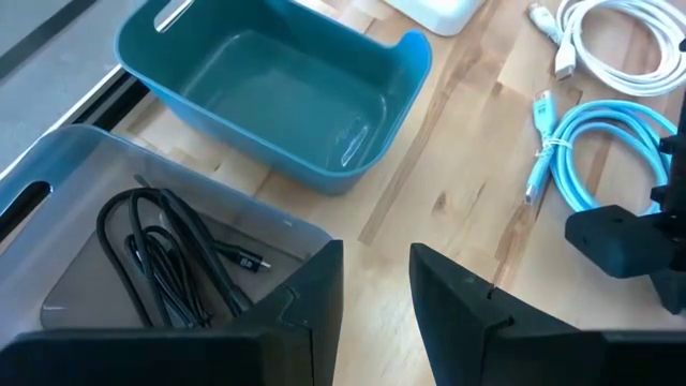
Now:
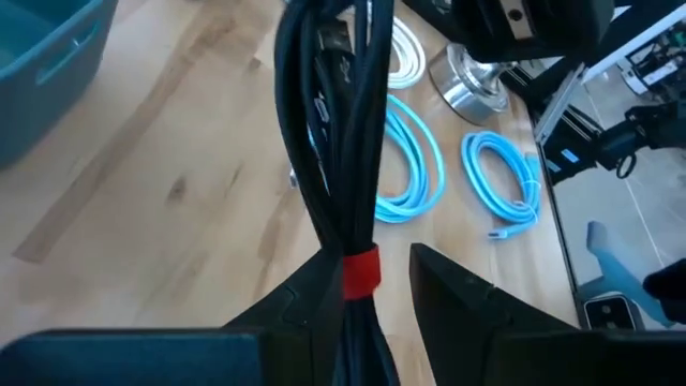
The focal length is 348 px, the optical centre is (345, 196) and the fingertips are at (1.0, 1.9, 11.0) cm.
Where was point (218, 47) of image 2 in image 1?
[468, 78]
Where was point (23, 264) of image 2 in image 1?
[362, 245]
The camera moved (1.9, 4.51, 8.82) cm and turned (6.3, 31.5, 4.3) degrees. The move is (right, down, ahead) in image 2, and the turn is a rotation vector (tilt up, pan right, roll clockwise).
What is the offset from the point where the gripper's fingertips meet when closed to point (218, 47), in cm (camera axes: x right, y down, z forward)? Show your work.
In image 1: (468, 78)
Lens distortion: small
Corrected for the turn = (468, 78) rotated by (-6.3, -31.5, -4.3) degrees = (263, 122)
Shift in y = 122 − 47 = 75 px
Pixels from centre = 122 − 196 = -74 px
Depth = (focal length × move down − pixels from centre × move ahead) ÷ shift = (348 × 4.51 − (-74) × 8.82) ÷ 75 = (1569.48 − (-652.68)) ÷ 75 = 2222.16 ÷ 75 = 29.6 cm
Right of the camera ≈ -11.0 cm
Down from the camera ≈ -12.8 cm
From the fingertips = (right, down, depth) − fingertips = (-11.0, -12.8, 29.6) − (1.0, 1.9, 11.0) = (-12.0, -14.7, 18.6) cm
Is that point where the fingertips would close? no
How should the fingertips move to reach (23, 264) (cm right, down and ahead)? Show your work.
In image 1: (362, 245)
Lens distortion: small
Corrected for the turn = (362, 245) rotated by (-6.3, -31.5, -4.3) degrees = (159, 302)
Shift in x = 159 − 23 = 136 px
Pixels from centre = 159 − 345 = -186 px
Depth = (focal length × move right − pixels from centre × move ahead) ÷ shift = (348 × 1.9 − (-186) × 8.82) ÷ 136 = (661.2 − (-1640.52)) ÷ 136 = 2301.72 ÷ 136 = 16.9 cm
Right of the camera ≈ -15.9 cm
Down from the camera ≈ 3.3 cm
From the fingertips = (right, down, depth) − fingertips = (-15.9, 3.3, 16.9) − (1.0, 1.9, 11.0) = (-16.9, 1.4, 5.9) cm
Is that point where the fingertips would close? no
